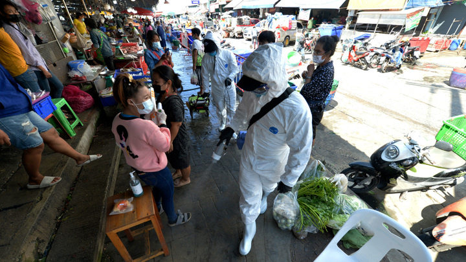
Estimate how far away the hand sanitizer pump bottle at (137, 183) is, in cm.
181.2
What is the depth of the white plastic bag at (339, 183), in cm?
260.0
